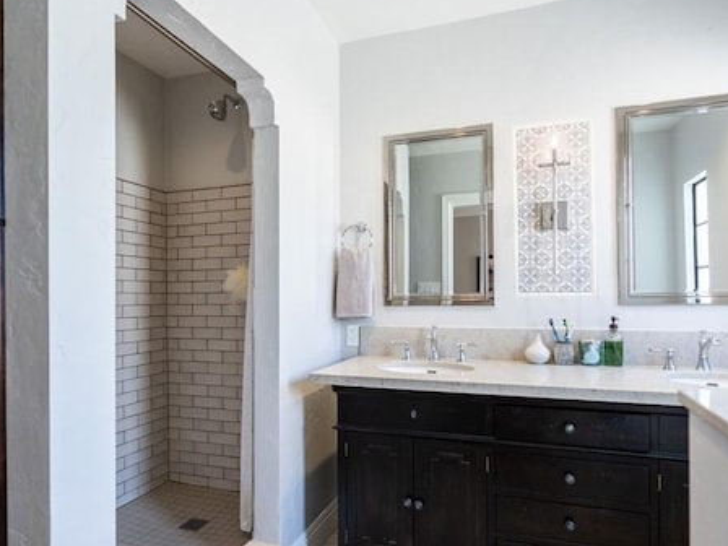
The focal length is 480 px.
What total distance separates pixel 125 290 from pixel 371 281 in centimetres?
144

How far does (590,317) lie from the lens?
7.63 feet

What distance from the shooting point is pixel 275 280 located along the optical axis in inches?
80.2

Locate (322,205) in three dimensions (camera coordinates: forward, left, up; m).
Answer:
(2.50, 0.22, 0.34)

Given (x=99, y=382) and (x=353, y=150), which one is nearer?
(x=99, y=382)

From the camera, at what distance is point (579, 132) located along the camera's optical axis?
239cm

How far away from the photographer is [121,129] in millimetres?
2784

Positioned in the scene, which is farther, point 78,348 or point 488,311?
point 488,311

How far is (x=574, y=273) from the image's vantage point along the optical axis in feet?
7.75

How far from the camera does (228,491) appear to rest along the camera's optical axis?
2.86m

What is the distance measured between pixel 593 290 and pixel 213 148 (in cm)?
234

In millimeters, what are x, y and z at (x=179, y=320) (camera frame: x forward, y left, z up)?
(3050, 1180, -311)

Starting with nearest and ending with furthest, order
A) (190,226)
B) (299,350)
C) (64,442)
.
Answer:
(64,442) < (299,350) < (190,226)

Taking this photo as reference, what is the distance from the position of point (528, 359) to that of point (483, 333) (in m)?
0.26

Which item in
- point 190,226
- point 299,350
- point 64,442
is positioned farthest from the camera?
point 190,226

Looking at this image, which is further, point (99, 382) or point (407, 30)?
point (407, 30)

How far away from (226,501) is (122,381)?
36.1 inches

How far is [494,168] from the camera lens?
2511 millimetres

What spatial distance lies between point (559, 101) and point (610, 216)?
0.62m

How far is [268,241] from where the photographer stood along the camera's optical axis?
2062mm

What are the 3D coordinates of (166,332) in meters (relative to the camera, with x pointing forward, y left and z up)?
(3.06, 1.27, -0.38)

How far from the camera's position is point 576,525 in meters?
1.71

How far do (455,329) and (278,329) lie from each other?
0.97 m
